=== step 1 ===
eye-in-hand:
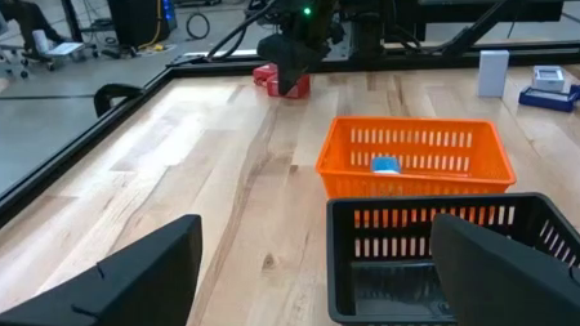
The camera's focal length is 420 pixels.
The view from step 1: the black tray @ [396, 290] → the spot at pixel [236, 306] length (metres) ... 0.12
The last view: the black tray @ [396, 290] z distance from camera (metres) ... 0.30
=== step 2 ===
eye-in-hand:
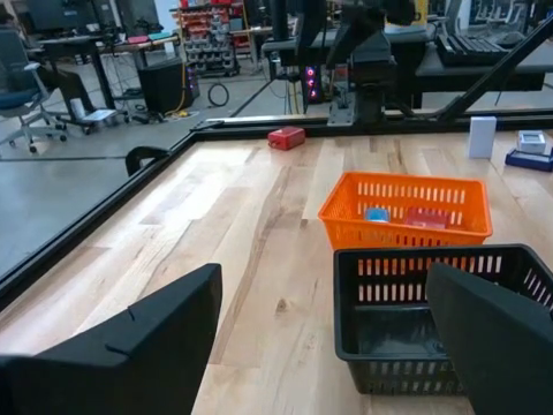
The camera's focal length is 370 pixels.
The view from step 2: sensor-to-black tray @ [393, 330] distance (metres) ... 0.30
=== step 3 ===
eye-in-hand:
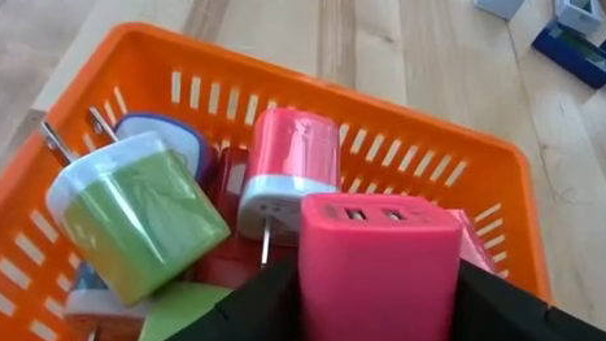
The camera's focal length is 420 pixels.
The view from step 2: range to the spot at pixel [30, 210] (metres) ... 2.50
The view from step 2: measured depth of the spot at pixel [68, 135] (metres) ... 3.97
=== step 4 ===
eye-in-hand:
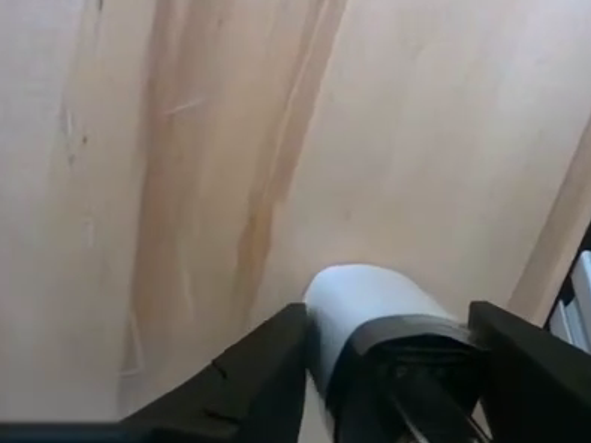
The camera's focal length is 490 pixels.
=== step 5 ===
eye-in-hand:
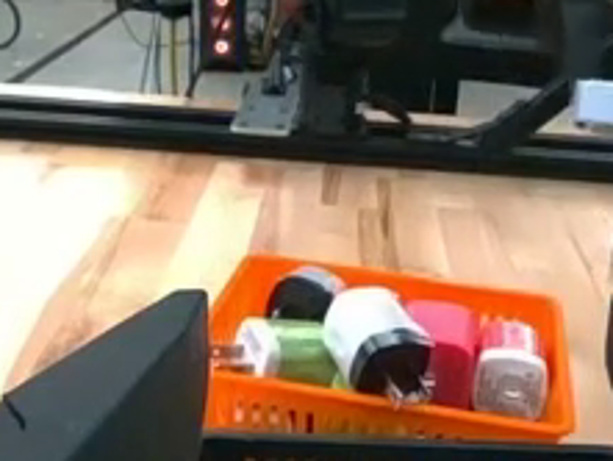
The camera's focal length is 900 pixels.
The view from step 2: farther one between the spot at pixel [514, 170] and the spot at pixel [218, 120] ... spot at pixel [218, 120]
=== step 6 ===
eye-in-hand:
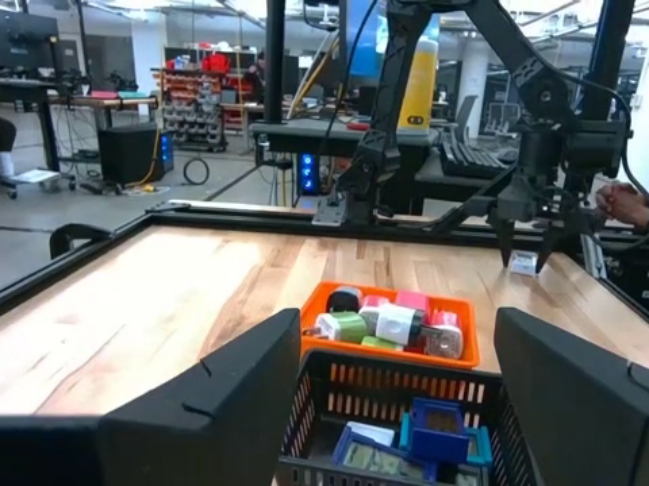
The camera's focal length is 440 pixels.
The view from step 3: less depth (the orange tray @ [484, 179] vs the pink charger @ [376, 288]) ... pink charger
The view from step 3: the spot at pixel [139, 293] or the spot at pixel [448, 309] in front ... spot at pixel [448, 309]
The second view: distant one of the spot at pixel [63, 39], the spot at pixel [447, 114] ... spot at pixel [63, 39]
